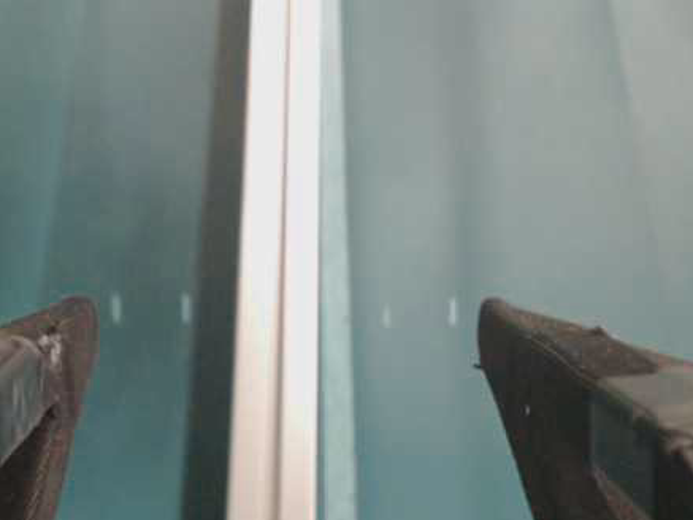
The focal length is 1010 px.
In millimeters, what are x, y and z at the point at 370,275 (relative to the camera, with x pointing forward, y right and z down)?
(452, 11, 7)

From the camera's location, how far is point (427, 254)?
1.506 ft

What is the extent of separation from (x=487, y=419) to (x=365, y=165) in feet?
0.459

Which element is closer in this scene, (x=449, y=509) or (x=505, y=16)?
(x=449, y=509)

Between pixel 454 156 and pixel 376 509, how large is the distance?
0.597 ft

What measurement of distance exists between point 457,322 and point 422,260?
35 mm

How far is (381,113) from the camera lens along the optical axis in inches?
19.79

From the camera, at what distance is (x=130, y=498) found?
384 millimetres

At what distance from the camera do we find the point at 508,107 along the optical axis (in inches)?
20.07

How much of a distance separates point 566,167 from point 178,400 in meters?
0.219

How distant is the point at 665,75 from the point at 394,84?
14.2 cm

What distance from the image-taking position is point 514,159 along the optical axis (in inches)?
19.38

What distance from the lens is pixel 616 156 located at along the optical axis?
0.497 metres

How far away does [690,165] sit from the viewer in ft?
1.635

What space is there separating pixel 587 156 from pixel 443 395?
0.152 meters

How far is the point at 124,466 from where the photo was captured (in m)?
0.391

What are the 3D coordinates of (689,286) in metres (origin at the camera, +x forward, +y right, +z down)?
(0.456, 0.153, 0.012)

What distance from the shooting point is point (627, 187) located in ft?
1.599

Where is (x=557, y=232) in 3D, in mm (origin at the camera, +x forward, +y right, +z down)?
(469, 97, -13)
